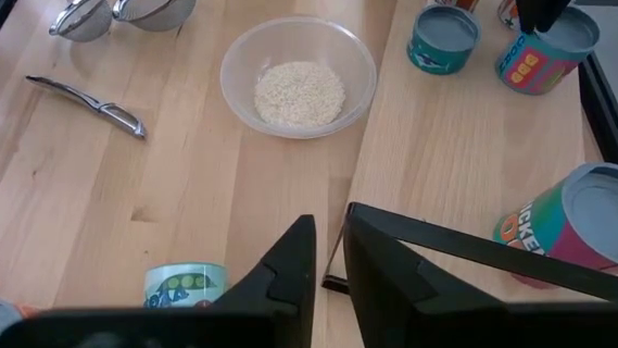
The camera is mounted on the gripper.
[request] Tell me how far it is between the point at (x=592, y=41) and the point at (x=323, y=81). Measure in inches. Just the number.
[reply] 9.7
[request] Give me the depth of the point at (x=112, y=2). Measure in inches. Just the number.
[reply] 17.1
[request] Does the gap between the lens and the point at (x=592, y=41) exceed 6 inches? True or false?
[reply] true
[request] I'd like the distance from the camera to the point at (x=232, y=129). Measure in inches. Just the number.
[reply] 14.8
